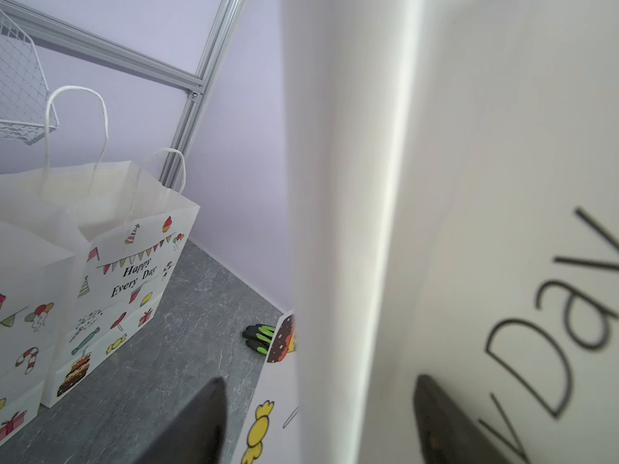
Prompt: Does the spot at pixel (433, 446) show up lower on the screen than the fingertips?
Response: Yes.

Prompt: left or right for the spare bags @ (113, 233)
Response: Left.

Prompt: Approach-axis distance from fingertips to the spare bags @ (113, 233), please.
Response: 24.0 centimeters.

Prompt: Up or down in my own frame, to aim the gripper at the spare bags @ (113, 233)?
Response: Down.

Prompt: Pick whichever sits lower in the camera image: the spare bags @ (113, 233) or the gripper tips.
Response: The gripper tips.

